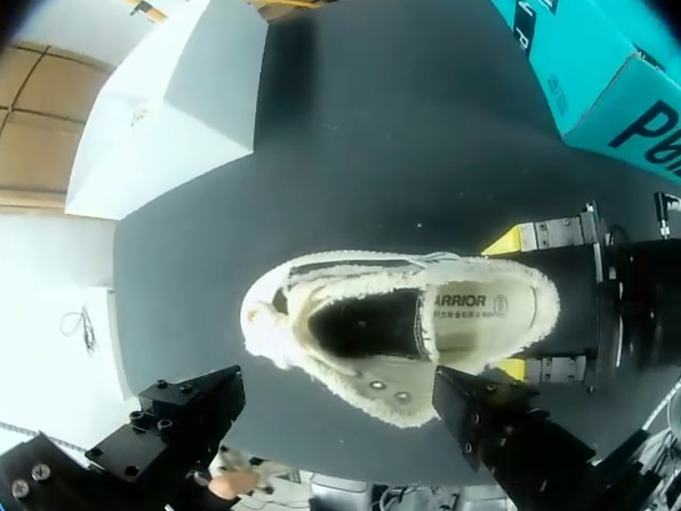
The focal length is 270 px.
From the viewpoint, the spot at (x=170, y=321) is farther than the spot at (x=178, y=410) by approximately 265 mm.
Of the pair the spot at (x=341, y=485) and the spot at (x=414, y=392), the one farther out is the spot at (x=341, y=485).
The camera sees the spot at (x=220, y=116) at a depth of 229 mm.
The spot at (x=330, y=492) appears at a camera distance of 640 mm.
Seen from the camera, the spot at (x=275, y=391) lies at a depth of 257 mm.
